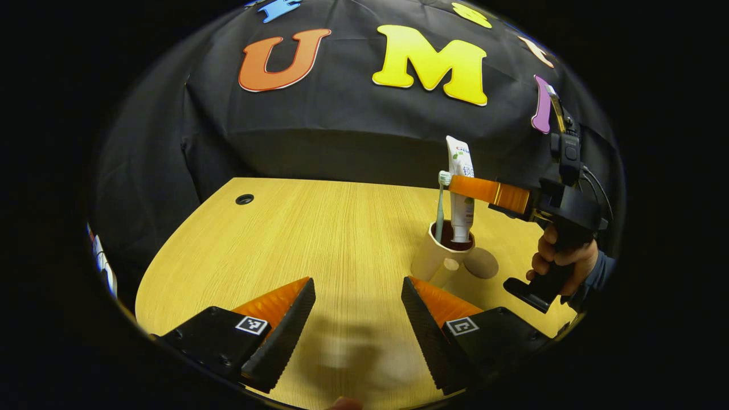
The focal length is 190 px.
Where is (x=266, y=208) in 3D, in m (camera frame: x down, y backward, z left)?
(-0.004, -0.398, 0.232)

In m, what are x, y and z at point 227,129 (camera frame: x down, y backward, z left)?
(-0.288, -0.406, 0.429)

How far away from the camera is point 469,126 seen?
433 mm

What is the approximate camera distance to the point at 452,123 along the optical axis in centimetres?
43.4

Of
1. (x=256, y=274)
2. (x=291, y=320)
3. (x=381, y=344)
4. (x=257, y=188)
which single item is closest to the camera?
(x=291, y=320)

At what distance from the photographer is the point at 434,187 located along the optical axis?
1.916 ft

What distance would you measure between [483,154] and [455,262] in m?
0.496

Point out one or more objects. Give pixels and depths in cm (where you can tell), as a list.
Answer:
- black cloth wall [342, 143]: 48.0 cm
- wooden desktop [319, 239]: 33.4 cm
- white toothpaste tube [460, 164]
- green toothbrush [440, 205]
- round brown coaster [483, 263]: 30.1 cm
- cream cup [433, 257]: 22.8 cm

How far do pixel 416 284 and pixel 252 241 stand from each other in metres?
0.307

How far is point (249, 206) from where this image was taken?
15.55 inches

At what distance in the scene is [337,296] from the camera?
23.5 cm

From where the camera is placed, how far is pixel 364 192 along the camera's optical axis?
50.9 cm

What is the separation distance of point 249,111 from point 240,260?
0.462 m

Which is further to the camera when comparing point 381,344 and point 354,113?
point 354,113

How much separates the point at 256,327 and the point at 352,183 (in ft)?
1.691

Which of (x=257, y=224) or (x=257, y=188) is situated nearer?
(x=257, y=224)

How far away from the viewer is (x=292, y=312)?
93mm

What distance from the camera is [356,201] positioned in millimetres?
464
